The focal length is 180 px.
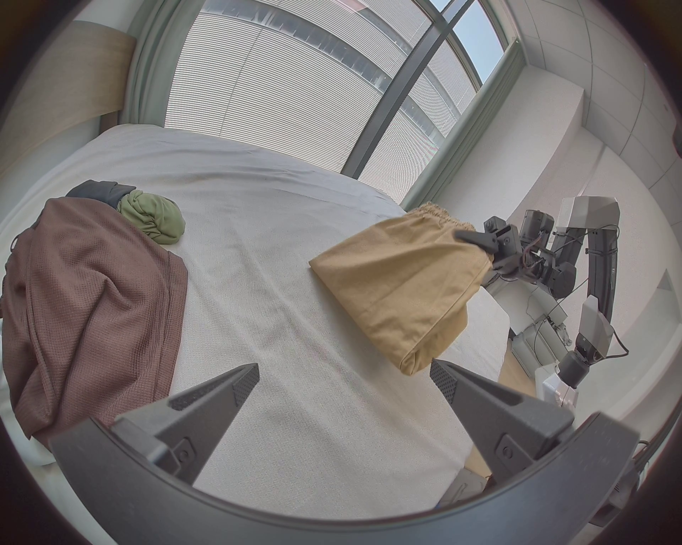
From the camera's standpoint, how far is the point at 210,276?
8.93 inches

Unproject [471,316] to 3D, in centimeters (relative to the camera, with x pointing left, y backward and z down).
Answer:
(-45.4, -54.8, 15.2)

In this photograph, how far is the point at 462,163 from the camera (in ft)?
5.29

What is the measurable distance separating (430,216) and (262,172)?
572 mm

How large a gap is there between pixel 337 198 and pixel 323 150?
2.711 ft

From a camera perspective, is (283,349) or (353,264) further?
(353,264)

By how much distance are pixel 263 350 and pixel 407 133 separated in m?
1.84

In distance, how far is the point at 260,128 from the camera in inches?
36.14

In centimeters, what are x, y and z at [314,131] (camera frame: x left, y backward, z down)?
(18.8, -109.8, -100.4)

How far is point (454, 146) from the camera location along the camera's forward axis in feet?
4.64

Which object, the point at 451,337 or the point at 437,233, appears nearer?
the point at 451,337

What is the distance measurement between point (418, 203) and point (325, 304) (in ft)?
6.21

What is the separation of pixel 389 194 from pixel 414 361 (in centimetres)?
184.0

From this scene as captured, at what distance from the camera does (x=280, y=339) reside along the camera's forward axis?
8.70 inches

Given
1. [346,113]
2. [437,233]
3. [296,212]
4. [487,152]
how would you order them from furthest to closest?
1. [487,152]
2. [346,113]
3. [296,212]
4. [437,233]

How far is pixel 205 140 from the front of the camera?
59.6cm

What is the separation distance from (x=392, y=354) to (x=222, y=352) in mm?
190

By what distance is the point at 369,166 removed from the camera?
1421 millimetres

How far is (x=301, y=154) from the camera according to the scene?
1.19m

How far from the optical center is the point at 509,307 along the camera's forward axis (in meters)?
1.85

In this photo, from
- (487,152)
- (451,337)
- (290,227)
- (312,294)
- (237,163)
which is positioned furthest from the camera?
(487,152)

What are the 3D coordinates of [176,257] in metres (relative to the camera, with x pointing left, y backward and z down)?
(0.232, -0.204, -0.021)

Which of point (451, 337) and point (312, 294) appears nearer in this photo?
point (451, 337)
